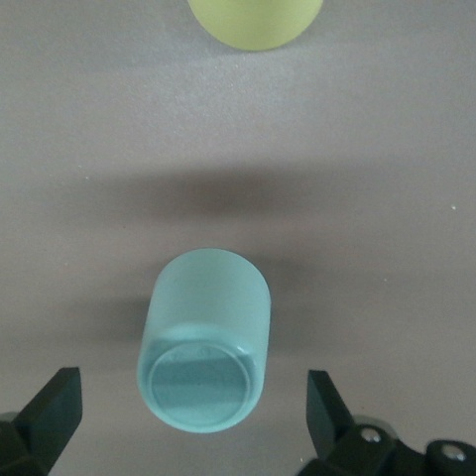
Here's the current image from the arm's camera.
The end effector points straight at the cup at [201, 353] after shifting 2 millimetres right and 11 millimetres up.
